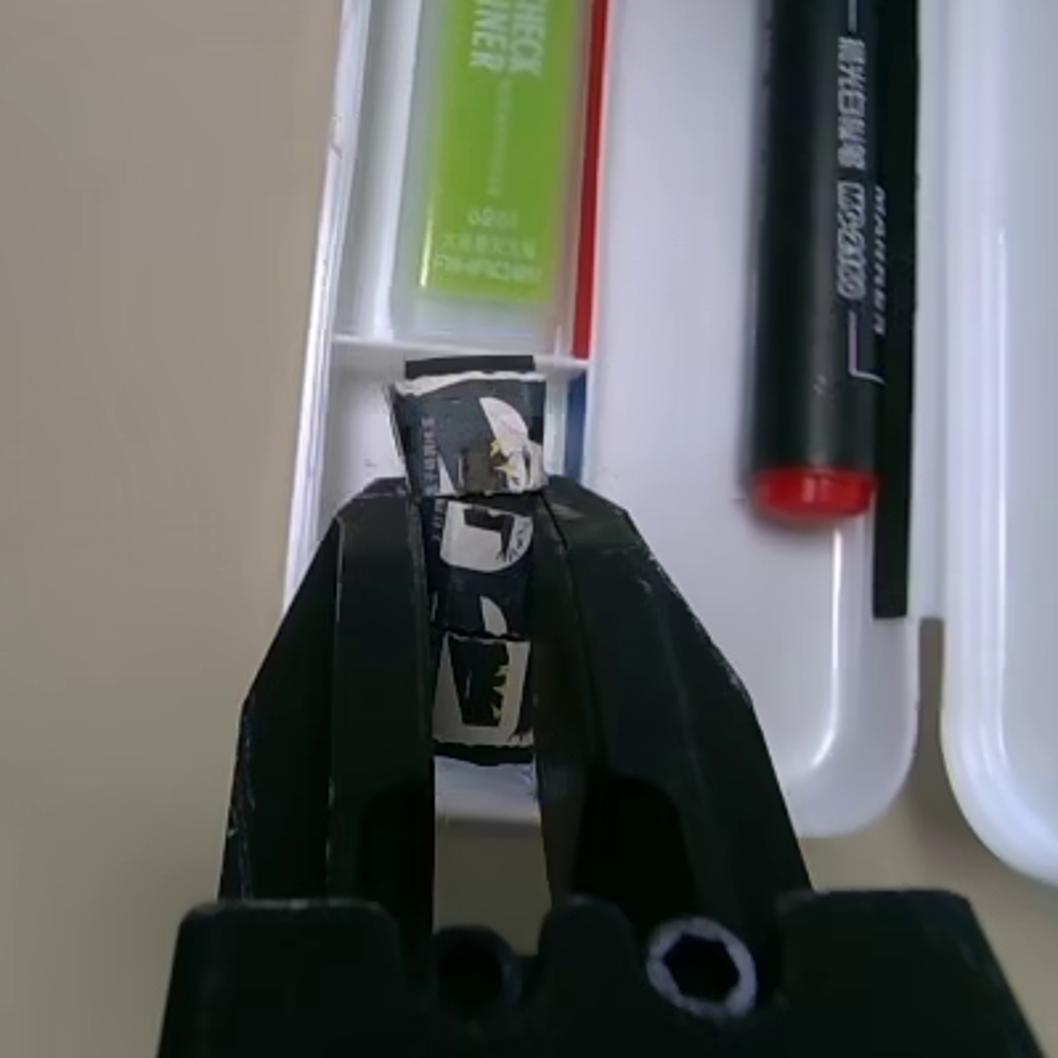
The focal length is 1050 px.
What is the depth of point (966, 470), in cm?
14.5
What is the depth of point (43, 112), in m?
0.16
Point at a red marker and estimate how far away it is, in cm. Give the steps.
Position in the image: (820, 263)
Edge pixels: (764, 170), (878, 173)
Apparent span = √((878 − 764)² + (173 − 170)²) = 114 px
Real span ≈ 1.6 cm
Distance from the camera = focal length × real span ÷ apparent span = 1050 × 1.6 ÷ 114 = 14.7 cm
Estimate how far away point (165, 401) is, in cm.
15.3
